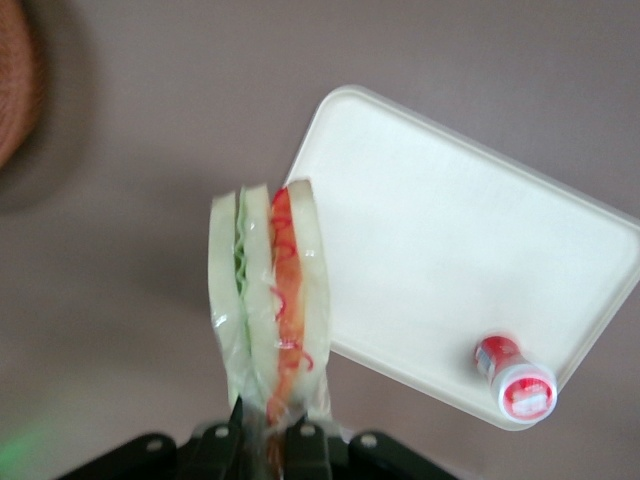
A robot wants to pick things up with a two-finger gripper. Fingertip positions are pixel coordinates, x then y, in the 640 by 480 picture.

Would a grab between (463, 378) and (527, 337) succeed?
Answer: No

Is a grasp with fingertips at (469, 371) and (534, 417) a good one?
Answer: Yes

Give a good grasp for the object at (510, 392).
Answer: [[481, 399], [552, 359]]

